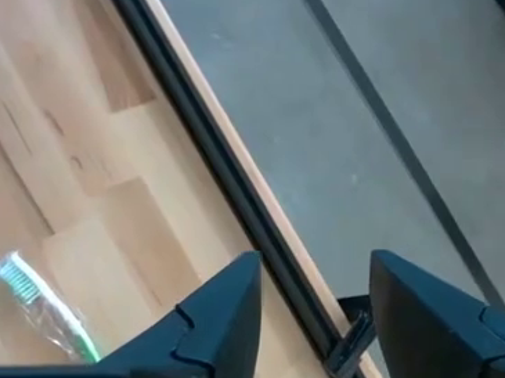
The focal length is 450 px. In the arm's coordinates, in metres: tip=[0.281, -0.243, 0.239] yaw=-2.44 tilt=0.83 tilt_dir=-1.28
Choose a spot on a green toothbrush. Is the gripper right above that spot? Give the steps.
Green toothbrush: pixel (44, 310)
Spot straight below the gripper: (155, 343)
Error right in the picture ≈ -0.075 m
Error up in the picture ≈ 0.017 m
Picture right, in the arm's axes = (cos(yaw), sin(yaw)) = (cos(-2.44), sin(-2.44)) = (-0.764, -0.645)
Picture up, in the arm's axes = (-sin(yaw), cos(yaw)) = (0.645, -0.764)
Move = error right × picture right + error up × picture up = -0.075 × (-0.764, -0.645) + 0.017 × (0.645, -0.764) = (0.068, 0.035) m
Target = tip + move = (0.281, -0.243) + (0.068, 0.035) = (0.349, -0.208) m
Distance to move = √(0.068² + 0.035²) = 0.076 m
Lined up (within 0.02 m)? 0.076 ≥ 0.02, so no
